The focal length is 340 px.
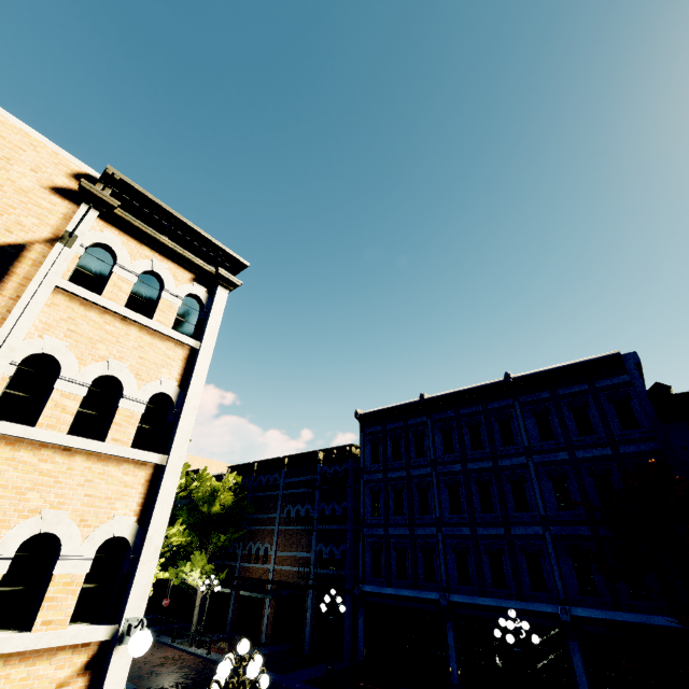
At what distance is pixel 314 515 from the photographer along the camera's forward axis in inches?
956

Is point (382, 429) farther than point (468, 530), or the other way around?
point (382, 429)

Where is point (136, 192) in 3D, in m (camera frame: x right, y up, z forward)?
(-4.50, 3.29, 7.43)

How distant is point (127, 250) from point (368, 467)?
19.0 metres

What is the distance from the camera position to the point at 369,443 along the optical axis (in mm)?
22891

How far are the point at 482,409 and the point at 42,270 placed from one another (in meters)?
18.8

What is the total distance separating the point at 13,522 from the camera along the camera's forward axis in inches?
187

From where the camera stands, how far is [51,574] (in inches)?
195

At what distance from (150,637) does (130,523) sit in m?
1.66

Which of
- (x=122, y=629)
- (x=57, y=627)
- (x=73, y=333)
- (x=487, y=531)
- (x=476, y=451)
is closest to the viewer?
(x=57, y=627)

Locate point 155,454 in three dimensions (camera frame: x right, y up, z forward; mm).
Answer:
(-3481, -2033, 6348)

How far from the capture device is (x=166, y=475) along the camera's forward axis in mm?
6316

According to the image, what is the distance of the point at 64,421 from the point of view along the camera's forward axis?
5520 mm

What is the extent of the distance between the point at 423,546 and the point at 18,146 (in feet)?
68.5

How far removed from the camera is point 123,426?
6.15m

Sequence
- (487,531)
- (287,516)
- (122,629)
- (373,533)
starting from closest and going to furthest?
(122,629) → (487,531) → (373,533) → (287,516)

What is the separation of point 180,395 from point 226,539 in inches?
815

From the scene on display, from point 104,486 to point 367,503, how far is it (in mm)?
18017

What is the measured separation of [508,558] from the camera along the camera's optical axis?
15.4m

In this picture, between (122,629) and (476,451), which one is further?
(476,451)

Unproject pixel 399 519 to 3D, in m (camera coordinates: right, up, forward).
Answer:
(3.13, -9.89, 19.47)

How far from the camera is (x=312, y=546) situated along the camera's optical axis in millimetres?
23312

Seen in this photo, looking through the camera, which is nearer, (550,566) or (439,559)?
(550,566)
